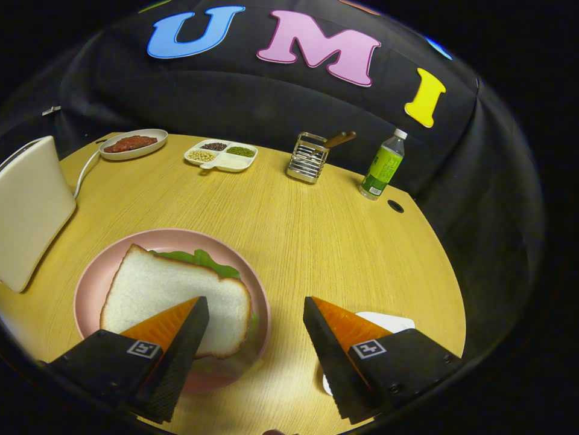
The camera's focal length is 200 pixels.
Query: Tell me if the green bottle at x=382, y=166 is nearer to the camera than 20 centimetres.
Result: No.
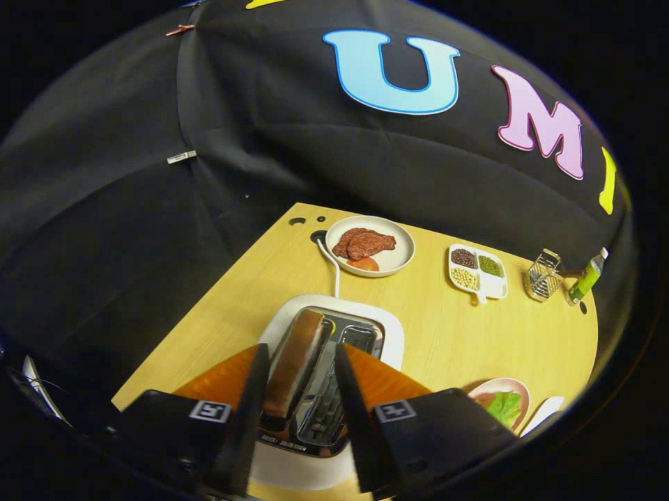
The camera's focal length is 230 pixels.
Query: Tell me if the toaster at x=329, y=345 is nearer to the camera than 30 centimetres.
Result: Yes.
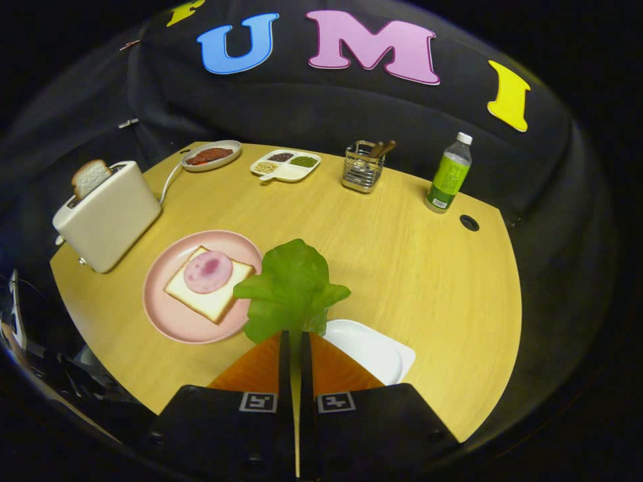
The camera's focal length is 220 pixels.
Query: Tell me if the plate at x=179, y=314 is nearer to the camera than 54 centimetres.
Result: Yes.
